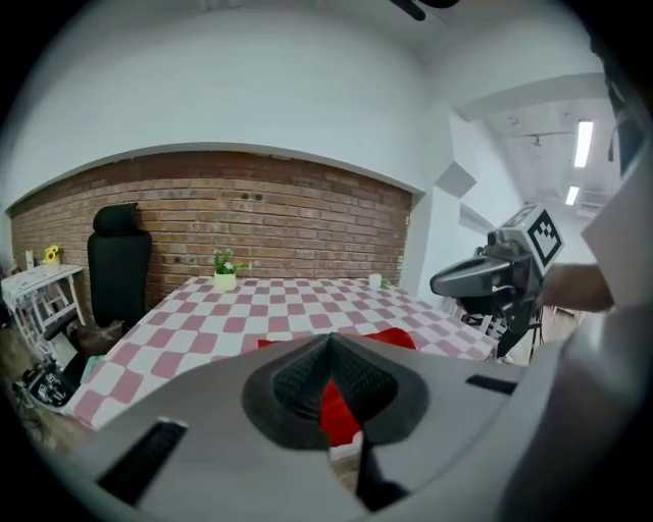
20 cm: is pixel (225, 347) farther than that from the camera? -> Yes.
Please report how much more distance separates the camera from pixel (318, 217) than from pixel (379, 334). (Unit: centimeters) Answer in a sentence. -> Pixel (318, 217) is farther by 46.7 cm.
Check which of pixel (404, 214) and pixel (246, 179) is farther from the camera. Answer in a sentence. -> Pixel (404, 214), it's more distant.
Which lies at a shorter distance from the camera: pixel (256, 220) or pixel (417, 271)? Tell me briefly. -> pixel (256, 220)
